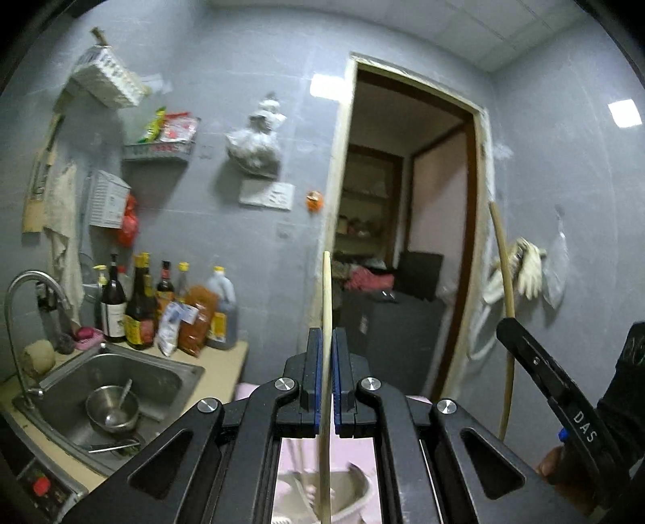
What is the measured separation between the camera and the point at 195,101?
2.193 ft

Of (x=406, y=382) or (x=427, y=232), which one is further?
(x=427, y=232)

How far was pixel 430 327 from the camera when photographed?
4.335ft

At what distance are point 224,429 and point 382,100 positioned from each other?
2093 mm

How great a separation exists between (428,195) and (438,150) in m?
0.364

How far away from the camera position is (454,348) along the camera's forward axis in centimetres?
101.2

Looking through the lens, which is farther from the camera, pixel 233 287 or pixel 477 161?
pixel 477 161

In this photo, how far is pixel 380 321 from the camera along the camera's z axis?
1240 millimetres

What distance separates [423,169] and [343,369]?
204.4 centimetres

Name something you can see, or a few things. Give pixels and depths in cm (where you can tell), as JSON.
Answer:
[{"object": "grey tiled wall", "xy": [210, 226], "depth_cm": 73.3}, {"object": "metal bowl", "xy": [110, 405]}, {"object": "curved tap", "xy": [32, 274]}, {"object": "steel sink", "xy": [121, 387]}, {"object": "tied plastic bag", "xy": [254, 145], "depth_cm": 65.0}, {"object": "cloth", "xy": [61, 226]}]

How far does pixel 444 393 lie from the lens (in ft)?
3.308

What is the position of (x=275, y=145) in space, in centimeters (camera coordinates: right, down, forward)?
(-14.8, -38.9, 68.1)

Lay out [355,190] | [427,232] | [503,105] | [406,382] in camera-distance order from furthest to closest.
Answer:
[355,190] → [427,232] → [406,382] → [503,105]

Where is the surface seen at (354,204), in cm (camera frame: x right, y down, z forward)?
(27.0, -59.3, 213.6)

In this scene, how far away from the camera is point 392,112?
168.4cm

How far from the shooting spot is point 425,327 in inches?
51.64

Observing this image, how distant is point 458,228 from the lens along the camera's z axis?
129.3cm

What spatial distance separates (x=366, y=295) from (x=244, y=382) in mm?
896
